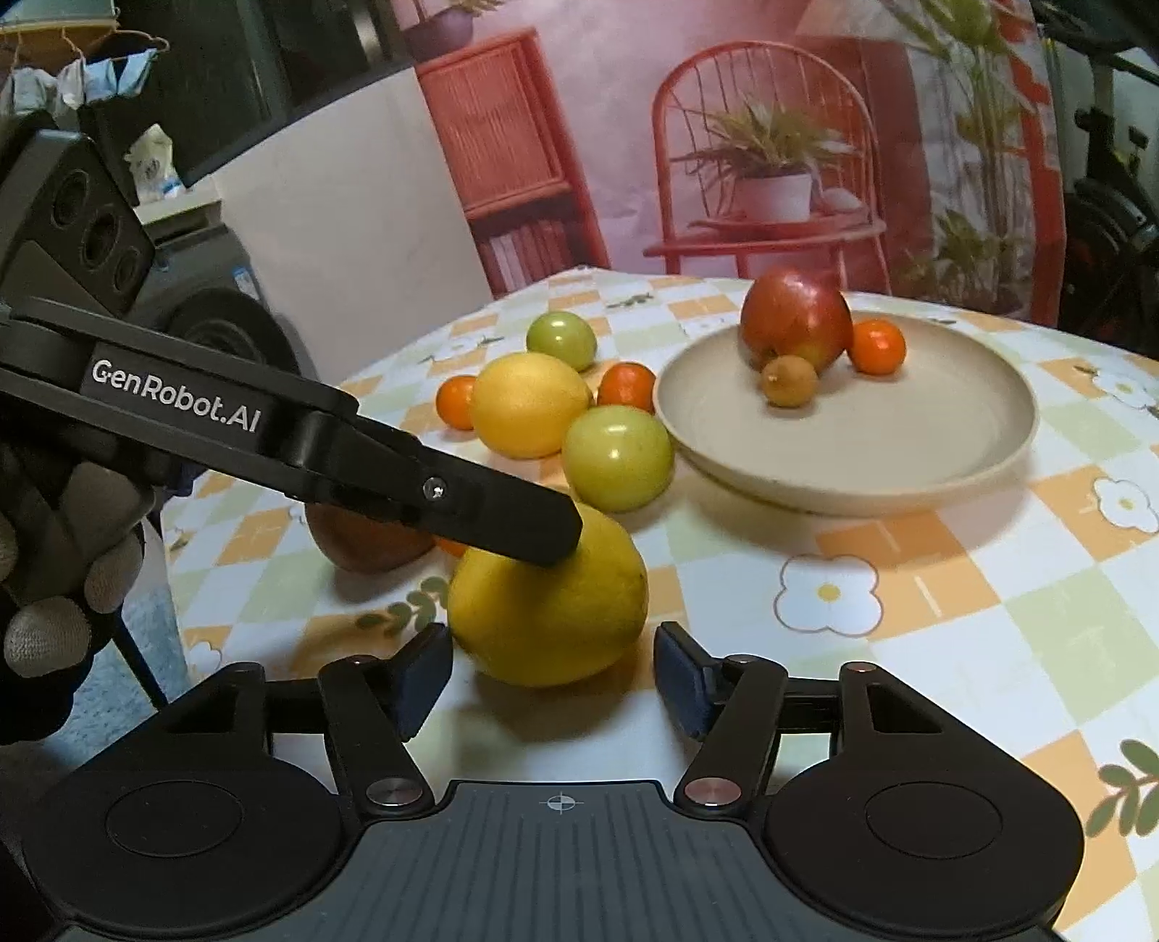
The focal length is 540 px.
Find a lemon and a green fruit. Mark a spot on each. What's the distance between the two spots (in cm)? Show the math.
Lemon: at (533, 626), depth ≈ 12.7 cm
Green fruit: at (561, 335), depth ≈ 35.2 cm
Difference in the image plane ≈ 14.4 cm
Depth difference = 35.2 − 12.7 = 22.5 cm
Distance = √(difference in the image plane² + depth difference²) = √(14.4² + 22.5²) = 26.7 cm
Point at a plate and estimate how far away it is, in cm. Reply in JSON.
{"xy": [943, 430], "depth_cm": 20.9}
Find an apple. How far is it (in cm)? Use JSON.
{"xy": [790, 315], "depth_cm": 24.9}
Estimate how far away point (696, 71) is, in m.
0.636
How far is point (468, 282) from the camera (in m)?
1.169
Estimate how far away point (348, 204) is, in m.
1.067
